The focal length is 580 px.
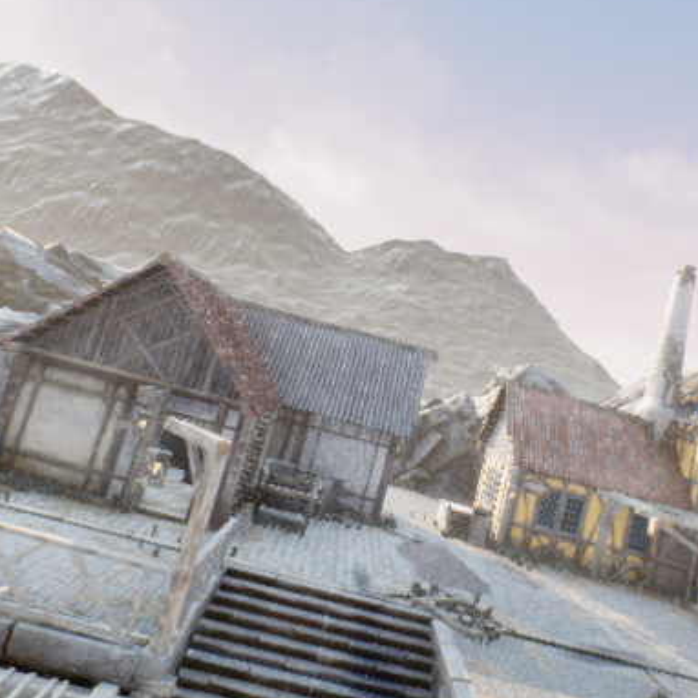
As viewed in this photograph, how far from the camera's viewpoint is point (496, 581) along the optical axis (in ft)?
53.4

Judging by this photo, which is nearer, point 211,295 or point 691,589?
point 211,295

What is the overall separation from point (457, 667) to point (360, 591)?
9.55 feet

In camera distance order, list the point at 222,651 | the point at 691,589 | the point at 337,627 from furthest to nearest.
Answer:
the point at 691,589
the point at 337,627
the point at 222,651

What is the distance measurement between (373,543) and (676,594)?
10.8 metres

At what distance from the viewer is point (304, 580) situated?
12679 mm

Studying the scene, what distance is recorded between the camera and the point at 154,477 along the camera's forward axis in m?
9.44

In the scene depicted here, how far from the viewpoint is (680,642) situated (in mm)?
14965

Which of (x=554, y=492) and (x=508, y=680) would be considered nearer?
(x=508, y=680)

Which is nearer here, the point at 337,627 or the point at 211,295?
the point at 337,627

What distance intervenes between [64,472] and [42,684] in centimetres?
751

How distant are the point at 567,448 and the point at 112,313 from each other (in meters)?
15.6

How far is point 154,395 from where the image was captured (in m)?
13.5

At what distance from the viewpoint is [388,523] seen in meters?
19.5

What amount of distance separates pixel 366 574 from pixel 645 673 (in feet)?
20.7

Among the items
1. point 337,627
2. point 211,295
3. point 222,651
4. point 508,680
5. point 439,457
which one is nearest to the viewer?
point 508,680

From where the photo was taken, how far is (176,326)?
14550 mm

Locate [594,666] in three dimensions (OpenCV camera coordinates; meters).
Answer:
(5.08, 6.48, 12.07)

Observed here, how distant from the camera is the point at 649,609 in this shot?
17.4 metres

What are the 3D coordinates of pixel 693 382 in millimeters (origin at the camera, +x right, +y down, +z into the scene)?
(15179, 1500, 24698)

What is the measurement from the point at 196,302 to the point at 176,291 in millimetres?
939

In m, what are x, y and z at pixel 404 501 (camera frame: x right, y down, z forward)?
(2.43, 6.34, 24.79)

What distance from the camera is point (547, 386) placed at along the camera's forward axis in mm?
29990
